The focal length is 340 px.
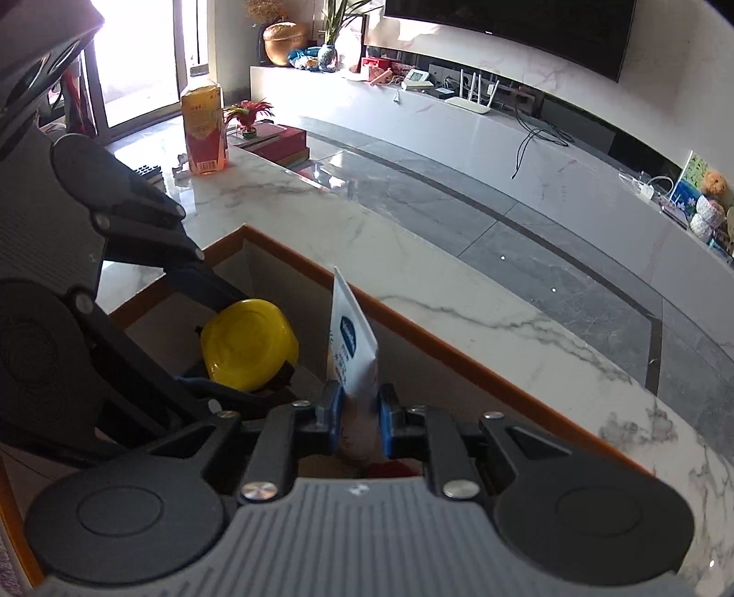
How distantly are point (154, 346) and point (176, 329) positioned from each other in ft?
0.06

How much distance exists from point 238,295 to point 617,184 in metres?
1.42

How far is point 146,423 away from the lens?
0.269ft

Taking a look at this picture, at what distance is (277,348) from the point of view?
158 mm

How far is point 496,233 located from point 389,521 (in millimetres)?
1254

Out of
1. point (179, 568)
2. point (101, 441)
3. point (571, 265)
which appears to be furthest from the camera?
point (571, 265)

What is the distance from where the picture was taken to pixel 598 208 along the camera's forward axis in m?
1.10

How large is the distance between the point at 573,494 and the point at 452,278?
31.8cm

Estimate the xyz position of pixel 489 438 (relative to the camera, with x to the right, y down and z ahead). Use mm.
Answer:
(32, 32, 77)

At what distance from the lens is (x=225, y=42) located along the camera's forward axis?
178.1cm

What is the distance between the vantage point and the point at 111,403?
0.242 ft

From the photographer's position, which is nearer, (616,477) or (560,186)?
(616,477)

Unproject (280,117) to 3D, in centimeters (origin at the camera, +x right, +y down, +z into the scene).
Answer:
(-53.2, -125.1, 195.7)

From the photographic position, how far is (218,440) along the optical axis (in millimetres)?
73

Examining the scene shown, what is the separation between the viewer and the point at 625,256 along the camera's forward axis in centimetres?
110.4

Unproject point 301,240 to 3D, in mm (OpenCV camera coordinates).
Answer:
(-68, -76, 375)

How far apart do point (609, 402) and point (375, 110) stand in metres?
1.73

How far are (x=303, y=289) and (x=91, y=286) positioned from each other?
0.388 ft

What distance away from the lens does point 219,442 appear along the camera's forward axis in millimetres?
72

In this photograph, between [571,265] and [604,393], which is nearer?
[604,393]

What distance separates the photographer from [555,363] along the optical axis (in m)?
0.29

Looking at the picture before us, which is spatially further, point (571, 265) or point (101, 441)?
point (571, 265)

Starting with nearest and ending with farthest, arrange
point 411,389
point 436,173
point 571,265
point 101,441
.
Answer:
point 101,441 → point 411,389 → point 571,265 → point 436,173
